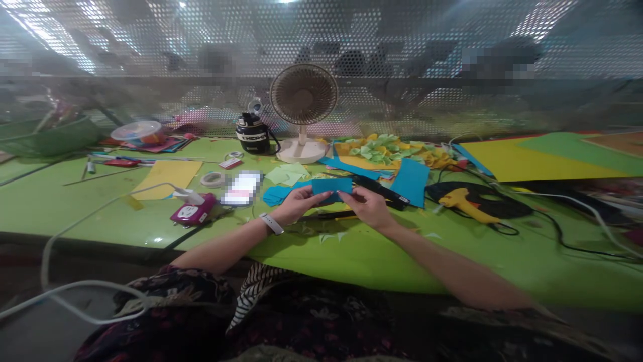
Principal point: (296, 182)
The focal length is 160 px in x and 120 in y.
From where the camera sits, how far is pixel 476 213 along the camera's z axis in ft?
1.168

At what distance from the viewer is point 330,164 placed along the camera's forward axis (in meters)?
0.545

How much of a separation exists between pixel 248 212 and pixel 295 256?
17.5cm

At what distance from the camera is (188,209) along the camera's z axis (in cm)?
36.4

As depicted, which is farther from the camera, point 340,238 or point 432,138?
point 432,138

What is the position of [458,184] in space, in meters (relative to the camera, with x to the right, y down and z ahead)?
(0.482, 0.006, 0.466)

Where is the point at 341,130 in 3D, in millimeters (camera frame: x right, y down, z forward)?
(209, -325, 728)

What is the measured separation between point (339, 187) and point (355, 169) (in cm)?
24.6

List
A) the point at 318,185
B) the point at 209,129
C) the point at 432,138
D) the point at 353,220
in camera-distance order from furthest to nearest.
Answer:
the point at 209,129, the point at 432,138, the point at 353,220, the point at 318,185

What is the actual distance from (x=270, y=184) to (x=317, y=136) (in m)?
0.382

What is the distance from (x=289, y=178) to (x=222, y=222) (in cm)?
24.0

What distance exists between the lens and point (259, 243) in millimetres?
301

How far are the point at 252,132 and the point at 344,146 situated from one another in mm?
347

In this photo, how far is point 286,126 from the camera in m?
0.678

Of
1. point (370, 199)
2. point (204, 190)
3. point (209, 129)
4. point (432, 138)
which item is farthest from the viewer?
point (209, 129)

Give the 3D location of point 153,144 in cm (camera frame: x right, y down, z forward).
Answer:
(-58.8, -20.7, 64.0)

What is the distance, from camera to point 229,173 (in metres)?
0.483

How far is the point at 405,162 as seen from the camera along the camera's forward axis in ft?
1.598

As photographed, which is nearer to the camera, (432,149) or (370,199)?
(370,199)

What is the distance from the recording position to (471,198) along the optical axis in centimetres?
42.4

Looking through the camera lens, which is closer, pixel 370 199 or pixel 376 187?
pixel 370 199

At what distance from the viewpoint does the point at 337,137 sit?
0.663m

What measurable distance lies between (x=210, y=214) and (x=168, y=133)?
26.33 inches
